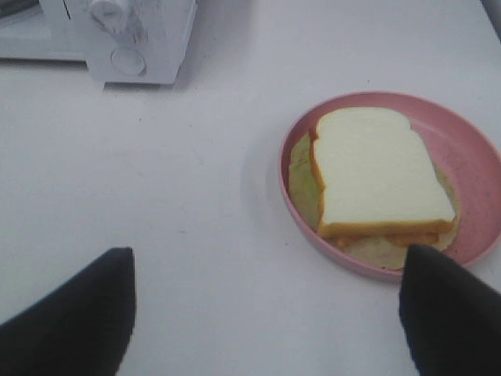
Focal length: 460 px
Is the target, the sandwich located at (x=375, y=171), left or right of where the fingers are? Right
In the direction the gripper is pointing, how far off is the sandwich located at (x=375, y=171), in mm? 261 mm
How much further along its pointing direction must the tool tip go to reach the level of the pink plate located at (x=479, y=153), in mm? 307 mm
State the lateral offset of the pink plate located at (x=479, y=153) with respect to the gripper tips. Report lengths in mm. Right by 205 mm
